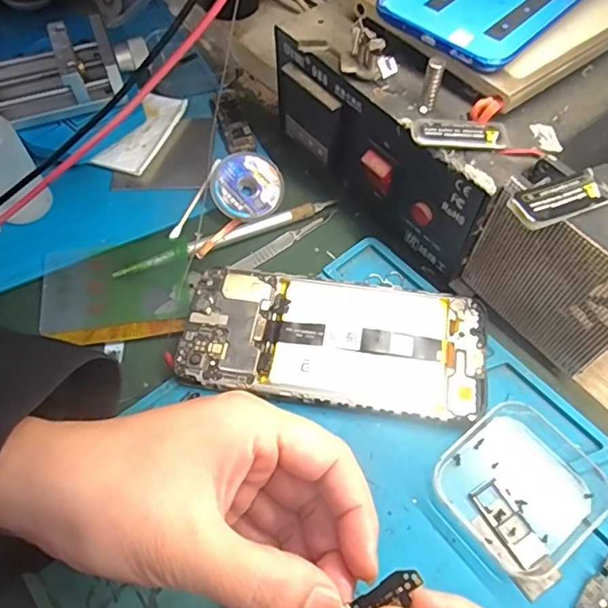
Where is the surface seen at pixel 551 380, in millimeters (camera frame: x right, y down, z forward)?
(134, 41, 285)

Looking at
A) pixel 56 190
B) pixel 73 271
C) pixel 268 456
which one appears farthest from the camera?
pixel 56 190

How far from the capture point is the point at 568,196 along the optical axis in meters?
0.23

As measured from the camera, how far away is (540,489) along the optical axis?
9.72 inches

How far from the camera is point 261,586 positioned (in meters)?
0.17

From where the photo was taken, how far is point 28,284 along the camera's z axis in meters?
0.32

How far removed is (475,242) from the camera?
0.28 metres

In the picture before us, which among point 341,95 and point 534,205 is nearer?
point 534,205

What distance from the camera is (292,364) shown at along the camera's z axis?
27.6 centimetres

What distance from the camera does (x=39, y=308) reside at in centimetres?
31.0

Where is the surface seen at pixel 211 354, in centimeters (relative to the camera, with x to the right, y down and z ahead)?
(-5.0, 2.7, 28.2)

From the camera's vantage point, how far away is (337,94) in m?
0.29

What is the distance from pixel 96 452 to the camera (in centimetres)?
18.0

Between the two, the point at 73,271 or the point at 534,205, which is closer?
the point at 534,205

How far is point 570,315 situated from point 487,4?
167 mm

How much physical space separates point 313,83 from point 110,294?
6.66 inches

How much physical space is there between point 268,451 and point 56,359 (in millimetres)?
101

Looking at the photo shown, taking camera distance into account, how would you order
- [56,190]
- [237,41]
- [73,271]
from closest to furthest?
[73,271]
[56,190]
[237,41]

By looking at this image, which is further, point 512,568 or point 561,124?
point 561,124

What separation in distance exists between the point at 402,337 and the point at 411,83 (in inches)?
5.23

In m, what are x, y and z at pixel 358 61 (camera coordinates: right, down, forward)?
(0.028, -0.126, 0.274)

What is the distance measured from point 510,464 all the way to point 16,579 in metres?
0.23

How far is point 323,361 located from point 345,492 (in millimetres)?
87
